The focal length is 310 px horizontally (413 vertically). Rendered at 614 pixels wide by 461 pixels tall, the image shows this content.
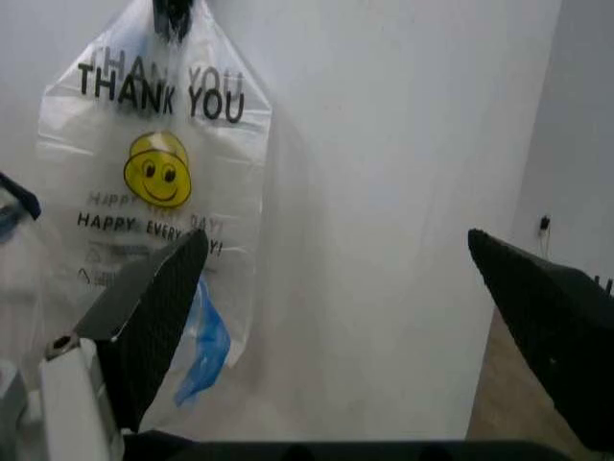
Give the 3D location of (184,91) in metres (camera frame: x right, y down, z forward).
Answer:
(-0.157, -0.141, 0.411)

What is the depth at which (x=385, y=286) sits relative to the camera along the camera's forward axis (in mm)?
454

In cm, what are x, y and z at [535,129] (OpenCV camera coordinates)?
(31.2, -10.5, 41.3)

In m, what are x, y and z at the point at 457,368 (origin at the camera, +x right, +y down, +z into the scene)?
(0.229, 0.149, 0.459)

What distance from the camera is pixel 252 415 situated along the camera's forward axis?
1.608 ft

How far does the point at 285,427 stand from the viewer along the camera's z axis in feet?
1.60

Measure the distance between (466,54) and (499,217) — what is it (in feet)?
0.57

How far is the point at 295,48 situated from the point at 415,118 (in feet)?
0.60

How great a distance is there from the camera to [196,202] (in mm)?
420

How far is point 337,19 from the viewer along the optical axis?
1.386 ft

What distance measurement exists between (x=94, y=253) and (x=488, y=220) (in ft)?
1.83

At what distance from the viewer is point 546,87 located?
0.41 m

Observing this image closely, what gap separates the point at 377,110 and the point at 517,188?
0.683ft

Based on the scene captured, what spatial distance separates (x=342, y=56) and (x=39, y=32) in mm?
440

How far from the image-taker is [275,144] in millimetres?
445

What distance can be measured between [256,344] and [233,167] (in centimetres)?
20.3

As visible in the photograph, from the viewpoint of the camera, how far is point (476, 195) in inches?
16.95

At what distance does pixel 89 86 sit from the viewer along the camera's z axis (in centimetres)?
42.0
